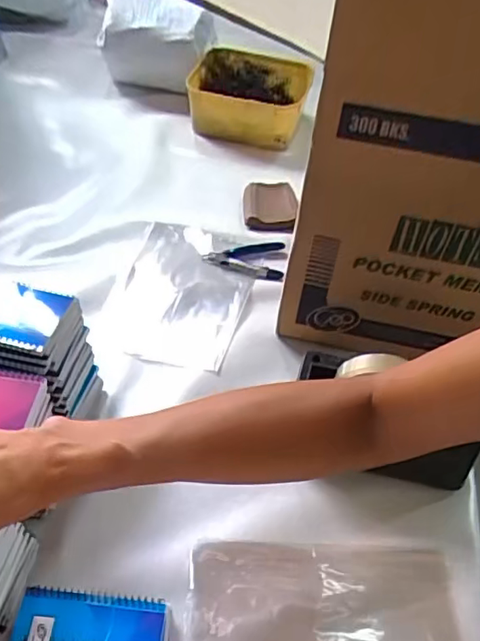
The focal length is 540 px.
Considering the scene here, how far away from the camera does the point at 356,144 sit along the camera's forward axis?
22.66 inches

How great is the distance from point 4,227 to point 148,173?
0.916ft

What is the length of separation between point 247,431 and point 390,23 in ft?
1.238

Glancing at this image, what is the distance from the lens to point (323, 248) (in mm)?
651

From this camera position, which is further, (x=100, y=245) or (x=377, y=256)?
(x=100, y=245)

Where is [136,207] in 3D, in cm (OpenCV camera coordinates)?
(-17.5, -16.3, 99.9)

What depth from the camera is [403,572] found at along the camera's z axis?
503mm

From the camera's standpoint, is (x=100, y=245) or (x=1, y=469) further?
(x=100, y=245)

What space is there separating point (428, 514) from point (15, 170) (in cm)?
83.6

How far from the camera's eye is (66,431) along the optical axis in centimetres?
30.0

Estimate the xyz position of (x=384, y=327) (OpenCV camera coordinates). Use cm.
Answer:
(17.4, 2.1, 70.0)

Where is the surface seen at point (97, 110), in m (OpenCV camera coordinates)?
(-0.267, -0.348, 1.167)

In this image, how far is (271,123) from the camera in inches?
42.21

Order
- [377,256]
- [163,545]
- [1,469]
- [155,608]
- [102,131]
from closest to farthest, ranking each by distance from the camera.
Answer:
[1,469]
[155,608]
[163,545]
[377,256]
[102,131]

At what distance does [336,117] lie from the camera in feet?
1.888

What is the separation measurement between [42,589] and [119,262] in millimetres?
490

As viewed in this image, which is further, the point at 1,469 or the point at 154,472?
the point at 154,472

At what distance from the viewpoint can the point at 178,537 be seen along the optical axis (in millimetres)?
514

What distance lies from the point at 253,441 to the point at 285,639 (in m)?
0.253

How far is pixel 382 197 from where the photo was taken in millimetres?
599

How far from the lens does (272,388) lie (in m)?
0.359

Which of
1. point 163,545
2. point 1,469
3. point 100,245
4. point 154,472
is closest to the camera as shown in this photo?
point 1,469

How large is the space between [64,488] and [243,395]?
0.417ft
